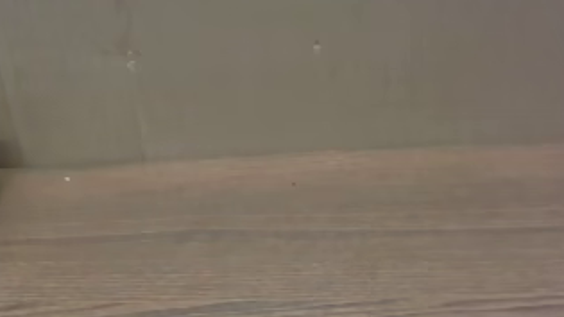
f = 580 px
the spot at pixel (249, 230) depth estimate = 49.4 cm.
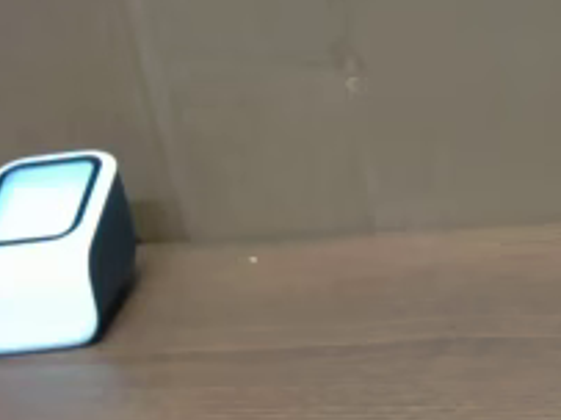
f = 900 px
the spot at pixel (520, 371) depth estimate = 44.5 cm.
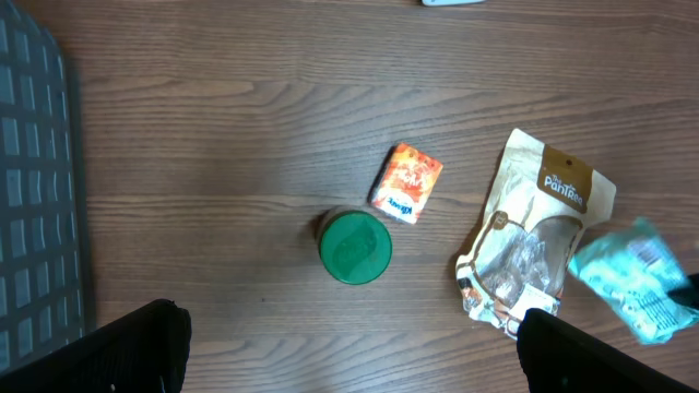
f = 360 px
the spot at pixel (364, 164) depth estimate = 40.0 cm.
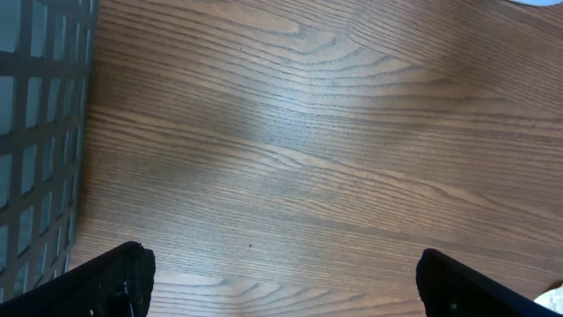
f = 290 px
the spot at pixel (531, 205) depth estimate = 38.8 cm.
